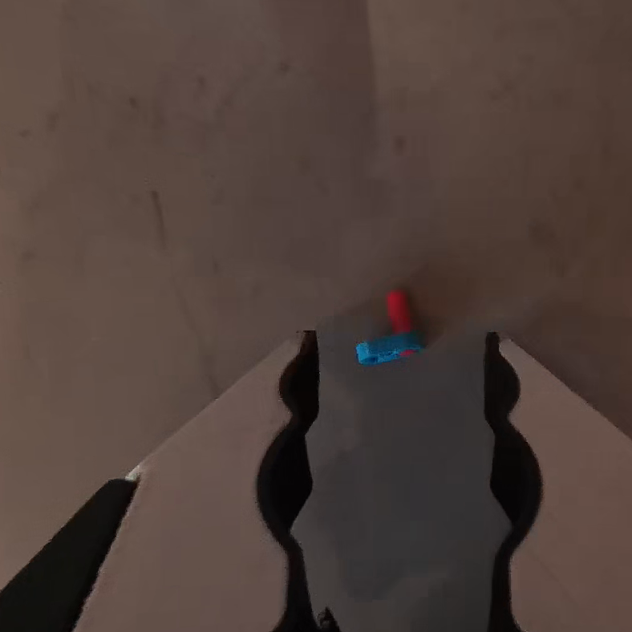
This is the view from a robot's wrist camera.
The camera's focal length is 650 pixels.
Q: Between pixel 408,613 and pixel 37,311, which is nearer the lens?
A: Pixel 408,613
Q: How far does the camera sit from pixel 230,196 (cm)?
A: 17.4 cm
Q: Let me know the depth of pixel 377,369. (Unit: cm)
A: 15.8 cm
Q: how far away is pixel 408,613 from pixel 417,463
(Unit: cm)
A: 3.6 cm
Q: Estimate the camera's range to pixel 310,208. (Unit: cm)
A: 17.0 cm
Q: From where this photo was taken, how far away is pixel 609,208 (cm)?
A: 15.6 cm
